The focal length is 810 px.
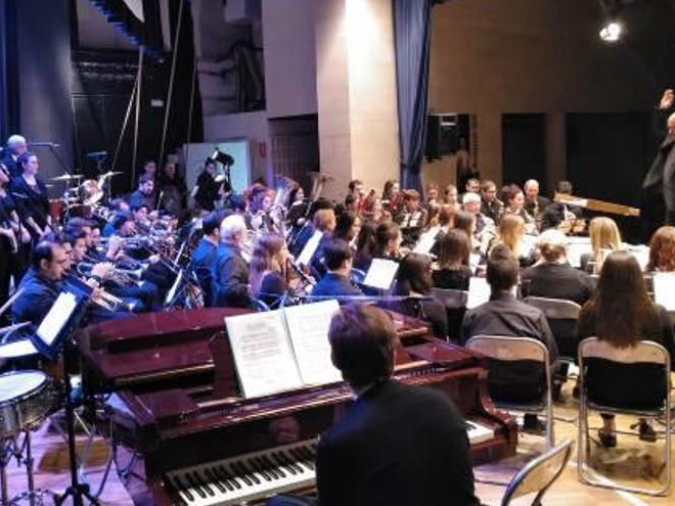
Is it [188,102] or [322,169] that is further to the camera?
[188,102]

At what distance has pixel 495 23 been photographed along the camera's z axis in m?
13.0

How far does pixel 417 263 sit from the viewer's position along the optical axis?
5318 mm

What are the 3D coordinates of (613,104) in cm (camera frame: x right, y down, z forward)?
(475, -256, 1418)

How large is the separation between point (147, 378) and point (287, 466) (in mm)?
633

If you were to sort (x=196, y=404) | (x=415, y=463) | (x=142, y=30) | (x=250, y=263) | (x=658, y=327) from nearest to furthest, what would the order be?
(x=415, y=463) → (x=196, y=404) → (x=658, y=327) → (x=250, y=263) → (x=142, y=30)

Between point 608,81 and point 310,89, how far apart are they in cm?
522

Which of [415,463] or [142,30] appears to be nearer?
[415,463]

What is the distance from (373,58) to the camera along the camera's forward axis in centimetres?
1151

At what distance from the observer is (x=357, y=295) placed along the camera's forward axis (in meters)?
4.67

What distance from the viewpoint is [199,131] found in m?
15.8

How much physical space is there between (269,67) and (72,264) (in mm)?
8391

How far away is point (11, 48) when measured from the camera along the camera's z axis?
1070 cm

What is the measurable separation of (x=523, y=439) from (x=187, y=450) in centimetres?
288

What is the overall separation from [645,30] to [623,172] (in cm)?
244

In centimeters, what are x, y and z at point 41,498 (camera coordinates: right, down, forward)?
(-153, 127, 410)

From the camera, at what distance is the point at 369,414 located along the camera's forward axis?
7.11 feet

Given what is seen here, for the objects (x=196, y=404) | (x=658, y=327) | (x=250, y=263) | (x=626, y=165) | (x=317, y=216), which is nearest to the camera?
(x=196, y=404)

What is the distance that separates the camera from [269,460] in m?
2.90

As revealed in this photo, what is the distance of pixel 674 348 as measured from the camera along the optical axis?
4.55m

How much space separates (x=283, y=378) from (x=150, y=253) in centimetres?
489

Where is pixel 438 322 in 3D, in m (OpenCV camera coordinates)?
(0.68, 0.47, 5.47)

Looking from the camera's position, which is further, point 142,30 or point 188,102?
point 188,102
